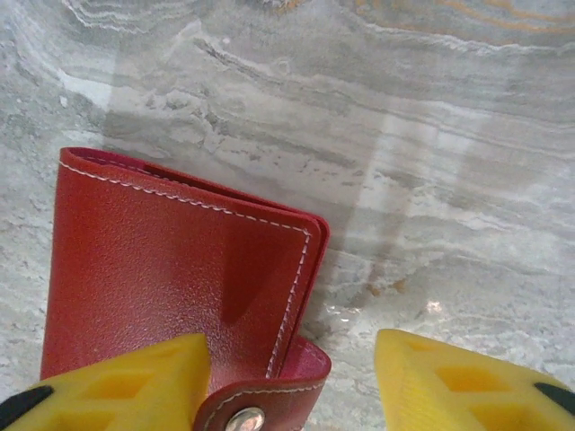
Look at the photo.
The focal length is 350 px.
- What's the z-distance of the surface at (216, 298) from the camera?
A: 5.5 centimeters B: 9.4 centimeters
- B
- depth of the card holder @ (171, 269)
A: 18.2 centimeters B: 9.2 centimeters C: 36.0 centimeters
- B
- Checking: how far is the surface at (527, 147) from my camera right now?
A: 16.4 centimeters B: 9.3 centimeters
- B
- what depth is the surface at (499, 165) at
A: 5.8 centimeters B: 9.5 centimeters C: 3.5 centimeters
- B
- does the surface at (552, 363) exceed 6.6 centimeters in distance from the camera
A: Yes B: No
- A
- Say the depth of the surface at (190, 153).
A: 19.7 centimeters B: 10.4 centimeters
- B
- So how far is the surface at (190, 153) from the card holder @ (171, 269)?
A: 3.5 centimeters B: 7.3 centimeters C: 1.7 centimeters D: 0.8 centimeters
- A
